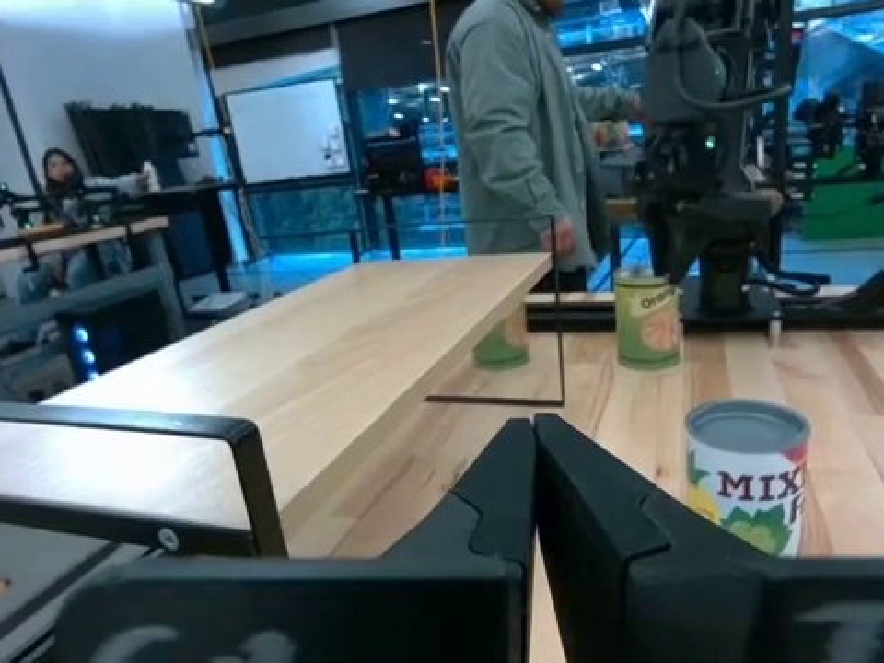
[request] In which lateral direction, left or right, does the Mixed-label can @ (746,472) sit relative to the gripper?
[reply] right
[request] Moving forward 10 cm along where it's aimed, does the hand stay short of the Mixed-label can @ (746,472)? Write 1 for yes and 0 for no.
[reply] 1
